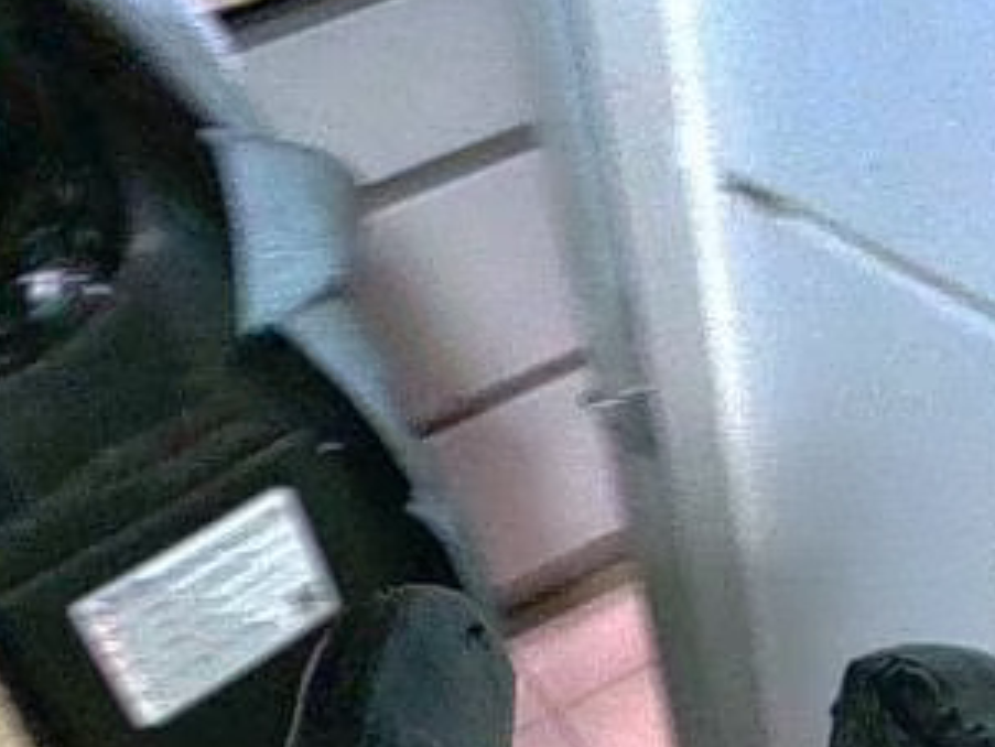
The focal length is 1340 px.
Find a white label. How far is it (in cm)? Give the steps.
Location: (186, 623)
Endpoints: (104, 670), (319, 547)
Span in pixels = √((319 − 104)² + (670 − 547)²) = 248 px
Real span ≈ 6.5 cm
Depth = focal length × real span / span in pixels = 1340 × 6.5 / 248 = 35.1 cm
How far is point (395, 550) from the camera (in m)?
0.386
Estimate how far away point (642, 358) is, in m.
0.321
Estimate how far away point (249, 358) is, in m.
0.340
